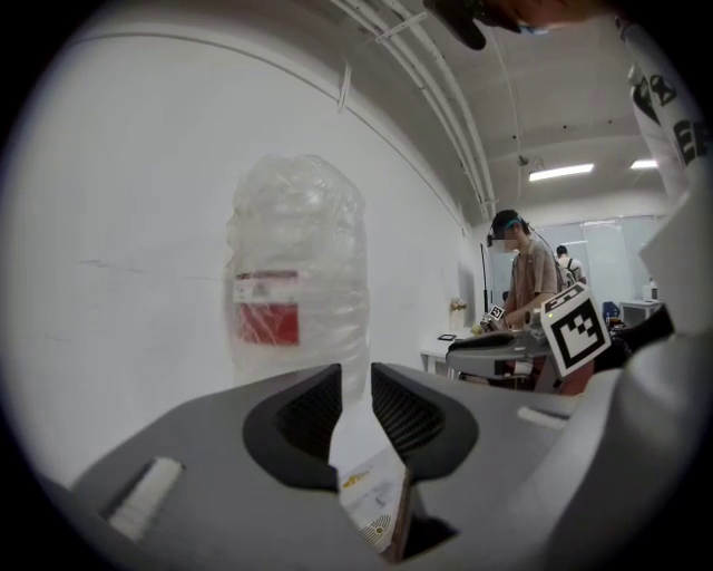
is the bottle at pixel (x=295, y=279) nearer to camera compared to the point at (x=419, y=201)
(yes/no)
Yes.
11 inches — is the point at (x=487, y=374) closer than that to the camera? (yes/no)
Yes.
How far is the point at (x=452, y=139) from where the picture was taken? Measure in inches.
About 50.3 inches.
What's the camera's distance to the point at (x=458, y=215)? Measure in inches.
About 87.1 inches.
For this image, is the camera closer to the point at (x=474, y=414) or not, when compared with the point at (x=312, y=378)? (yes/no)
Yes.
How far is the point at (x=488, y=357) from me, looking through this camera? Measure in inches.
About 6.1 inches.
